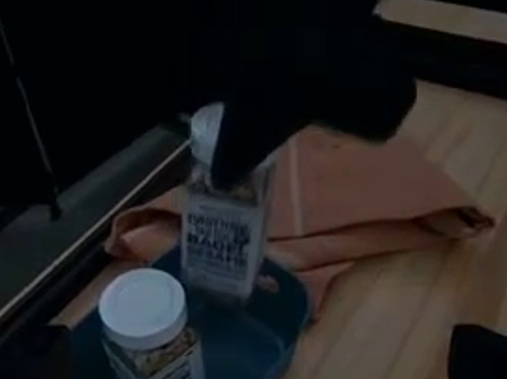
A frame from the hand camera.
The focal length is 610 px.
The width across the lid at (141, 303) works out to 4.3 cm.
In this photo, of the blue tray at (250, 333) and the lid at (141, 303), the more distant one is the blue tray.
